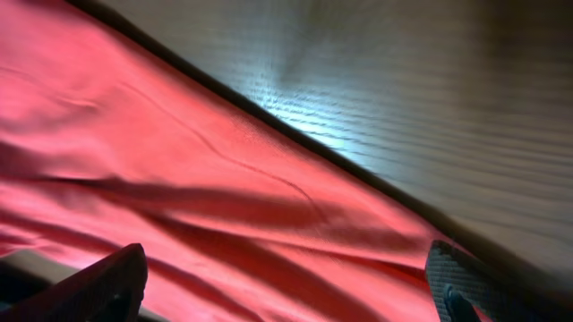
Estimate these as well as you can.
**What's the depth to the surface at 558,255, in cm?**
Estimated at 14.0 centimetres.

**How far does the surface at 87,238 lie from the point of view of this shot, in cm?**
Roughly 23.8 centimetres.

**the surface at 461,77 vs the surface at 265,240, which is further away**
I think the surface at 265,240.

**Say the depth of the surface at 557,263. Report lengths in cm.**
The surface at 557,263 sits about 14.3 centimetres away.

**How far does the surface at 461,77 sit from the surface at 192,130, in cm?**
My estimate is 12.9 centimetres.

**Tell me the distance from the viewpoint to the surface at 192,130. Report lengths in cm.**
15.8 centimetres.

